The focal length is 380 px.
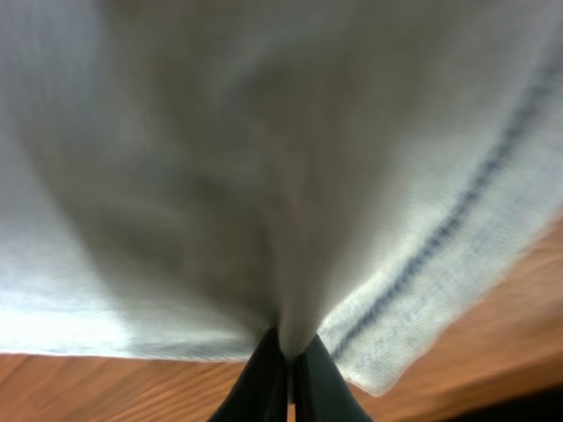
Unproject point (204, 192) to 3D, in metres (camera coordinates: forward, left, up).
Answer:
(0.069, 0.014, 0.003)

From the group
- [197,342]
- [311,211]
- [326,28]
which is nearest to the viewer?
[326,28]

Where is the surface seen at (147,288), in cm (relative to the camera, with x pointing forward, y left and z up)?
(8.6, 3.0, -1.8)

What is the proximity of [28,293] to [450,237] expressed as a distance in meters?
0.091

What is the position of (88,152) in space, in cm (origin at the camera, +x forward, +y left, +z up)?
(6.2, 3.1, 0.9)

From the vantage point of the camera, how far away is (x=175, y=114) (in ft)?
0.190

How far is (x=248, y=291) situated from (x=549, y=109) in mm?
67

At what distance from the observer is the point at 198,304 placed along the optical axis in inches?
3.53

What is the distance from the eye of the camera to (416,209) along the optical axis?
2.88 inches

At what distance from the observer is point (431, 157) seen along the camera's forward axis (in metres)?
0.065

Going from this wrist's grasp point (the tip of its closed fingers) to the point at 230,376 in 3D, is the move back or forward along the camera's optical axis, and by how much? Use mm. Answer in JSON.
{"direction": "forward", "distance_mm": 18}

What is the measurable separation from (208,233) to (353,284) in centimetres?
3.5

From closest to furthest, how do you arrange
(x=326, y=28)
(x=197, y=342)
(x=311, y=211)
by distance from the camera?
(x=326, y=28), (x=311, y=211), (x=197, y=342)

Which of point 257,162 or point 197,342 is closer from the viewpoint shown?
point 257,162

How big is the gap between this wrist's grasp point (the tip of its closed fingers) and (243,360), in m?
0.018

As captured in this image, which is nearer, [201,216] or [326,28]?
[326,28]

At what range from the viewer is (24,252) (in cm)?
7.7

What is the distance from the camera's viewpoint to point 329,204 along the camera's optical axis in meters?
0.073

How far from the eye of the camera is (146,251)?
80 millimetres

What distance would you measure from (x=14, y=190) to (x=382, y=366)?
98 mm

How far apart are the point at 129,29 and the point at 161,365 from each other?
8.9cm

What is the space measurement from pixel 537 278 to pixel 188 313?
8.0 centimetres

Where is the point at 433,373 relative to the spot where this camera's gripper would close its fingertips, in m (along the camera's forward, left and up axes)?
(0.015, -0.042, -0.013)

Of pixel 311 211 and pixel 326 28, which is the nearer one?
pixel 326 28

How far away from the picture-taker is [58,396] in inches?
4.77

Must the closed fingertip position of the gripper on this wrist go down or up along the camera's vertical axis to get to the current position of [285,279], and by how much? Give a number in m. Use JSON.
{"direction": "up", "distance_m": 0.019}

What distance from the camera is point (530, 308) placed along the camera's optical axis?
0.090 metres
